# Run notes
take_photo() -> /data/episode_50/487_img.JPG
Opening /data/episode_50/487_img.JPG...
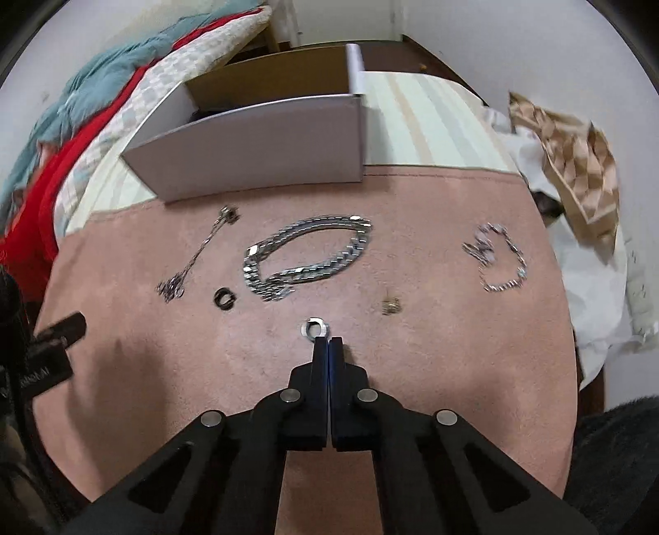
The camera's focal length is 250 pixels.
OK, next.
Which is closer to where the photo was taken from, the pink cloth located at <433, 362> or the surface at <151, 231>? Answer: The pink cloth located at <433, 362>
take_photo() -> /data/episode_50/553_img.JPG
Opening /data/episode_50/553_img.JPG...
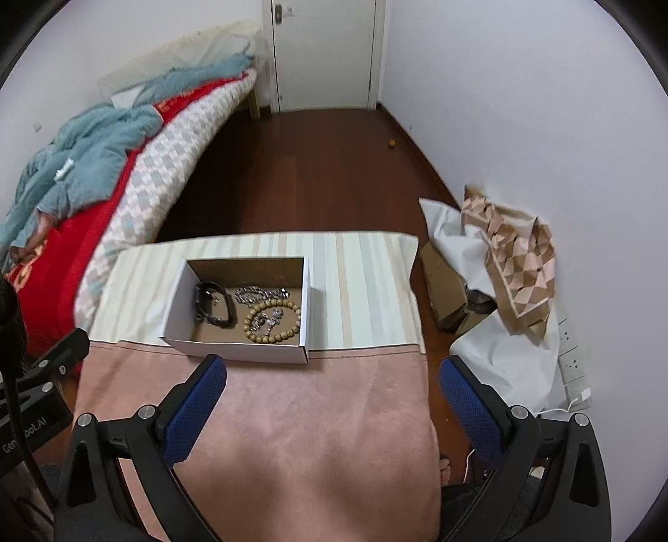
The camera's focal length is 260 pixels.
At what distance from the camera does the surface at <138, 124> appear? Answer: 21.6 in
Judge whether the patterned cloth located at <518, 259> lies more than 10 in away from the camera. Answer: Yes
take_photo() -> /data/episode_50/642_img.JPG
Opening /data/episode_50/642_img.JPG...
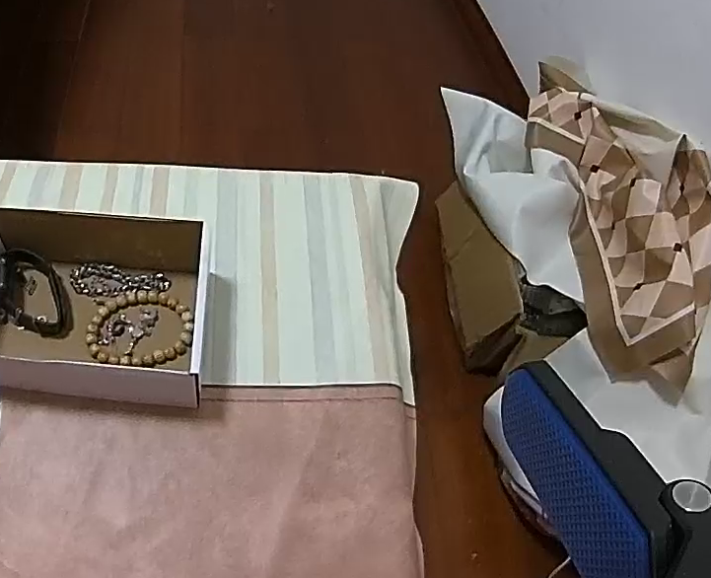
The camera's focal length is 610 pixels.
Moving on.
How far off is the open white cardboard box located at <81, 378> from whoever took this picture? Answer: 14.5 in
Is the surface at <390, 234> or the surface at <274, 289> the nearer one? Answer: The surface at <274, 289>
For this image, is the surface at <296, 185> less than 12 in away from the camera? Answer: No
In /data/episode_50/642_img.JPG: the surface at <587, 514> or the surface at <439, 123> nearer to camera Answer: The surface at <587, 514>
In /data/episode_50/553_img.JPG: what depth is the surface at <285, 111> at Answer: 72.3 in
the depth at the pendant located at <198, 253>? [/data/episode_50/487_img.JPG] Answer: 6.3 in
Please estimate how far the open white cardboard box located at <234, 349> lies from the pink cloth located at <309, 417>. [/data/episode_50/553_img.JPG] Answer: 4.7 in
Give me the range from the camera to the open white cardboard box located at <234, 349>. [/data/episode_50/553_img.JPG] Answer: 10.6 in
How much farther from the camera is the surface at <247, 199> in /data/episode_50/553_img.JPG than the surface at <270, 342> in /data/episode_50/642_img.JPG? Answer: 27.0 in
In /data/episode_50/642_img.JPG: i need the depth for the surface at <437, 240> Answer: 42.6 in
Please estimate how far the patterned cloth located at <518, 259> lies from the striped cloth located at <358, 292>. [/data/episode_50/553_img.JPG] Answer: 20.5 in
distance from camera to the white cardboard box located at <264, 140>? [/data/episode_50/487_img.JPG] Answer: 5.2 in
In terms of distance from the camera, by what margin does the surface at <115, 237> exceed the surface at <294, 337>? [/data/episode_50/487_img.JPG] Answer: 2.0 in
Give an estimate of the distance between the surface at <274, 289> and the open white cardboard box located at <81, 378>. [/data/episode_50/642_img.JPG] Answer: 6.7 in
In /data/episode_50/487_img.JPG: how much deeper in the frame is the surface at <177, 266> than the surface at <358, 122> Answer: 1.5 in
